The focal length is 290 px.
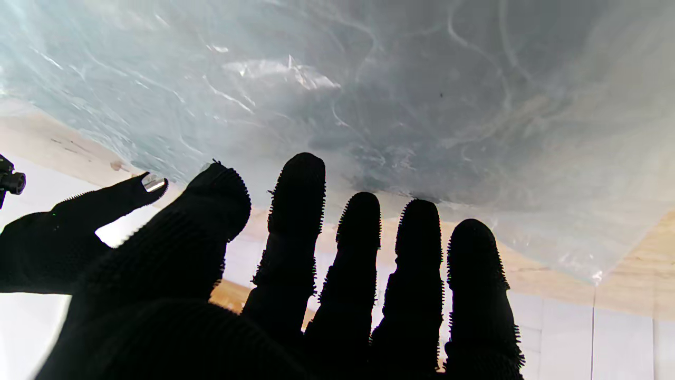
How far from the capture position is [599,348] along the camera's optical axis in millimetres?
324

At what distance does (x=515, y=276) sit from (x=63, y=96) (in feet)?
1.303

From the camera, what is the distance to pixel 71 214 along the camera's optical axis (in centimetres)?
19.9

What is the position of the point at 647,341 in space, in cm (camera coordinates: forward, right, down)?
(30.0, 34.0, 15.1)

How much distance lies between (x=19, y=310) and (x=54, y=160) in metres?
1.065

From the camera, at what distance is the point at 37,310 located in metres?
1.113

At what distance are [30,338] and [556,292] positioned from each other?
1.690 meters

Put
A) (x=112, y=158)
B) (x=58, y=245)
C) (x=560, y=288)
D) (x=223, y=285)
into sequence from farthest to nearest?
(x=223, y=285) → (x=112, y=158) → (x=560, y=288) → (x=58, y=245)

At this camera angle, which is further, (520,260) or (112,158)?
(112,158)

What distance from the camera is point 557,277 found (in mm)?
250

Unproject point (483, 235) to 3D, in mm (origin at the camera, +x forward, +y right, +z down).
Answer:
(106, 56, 13)

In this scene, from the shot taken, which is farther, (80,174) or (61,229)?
(80,174)

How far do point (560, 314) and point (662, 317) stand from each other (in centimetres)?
9.1

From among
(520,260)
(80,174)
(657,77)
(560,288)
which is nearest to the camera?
(657,77)

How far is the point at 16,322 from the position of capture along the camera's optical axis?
1.080 m

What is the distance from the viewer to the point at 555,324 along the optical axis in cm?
35.7

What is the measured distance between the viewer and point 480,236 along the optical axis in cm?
10.6

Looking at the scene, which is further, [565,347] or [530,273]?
[565,347]

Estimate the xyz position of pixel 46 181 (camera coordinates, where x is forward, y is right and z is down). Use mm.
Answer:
(668, -668, -44)

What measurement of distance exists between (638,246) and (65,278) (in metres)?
0.350

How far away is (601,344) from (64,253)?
528 millimetres

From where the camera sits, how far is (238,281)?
804 mm

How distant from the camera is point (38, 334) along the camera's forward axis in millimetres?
1119
